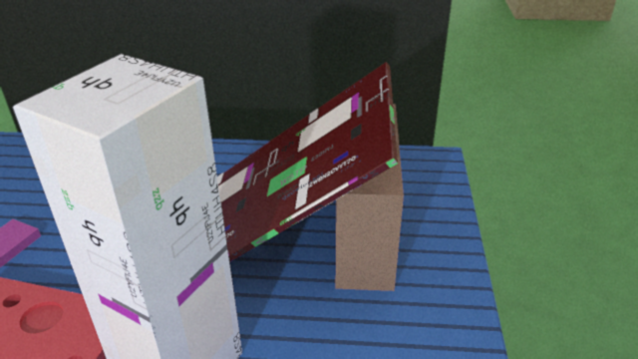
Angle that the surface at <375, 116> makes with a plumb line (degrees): 52
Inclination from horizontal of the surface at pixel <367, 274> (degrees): 90
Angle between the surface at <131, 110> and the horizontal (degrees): 1
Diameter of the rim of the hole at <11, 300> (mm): 11
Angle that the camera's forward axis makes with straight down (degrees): 54
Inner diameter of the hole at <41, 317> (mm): 26
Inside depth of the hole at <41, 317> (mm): 3
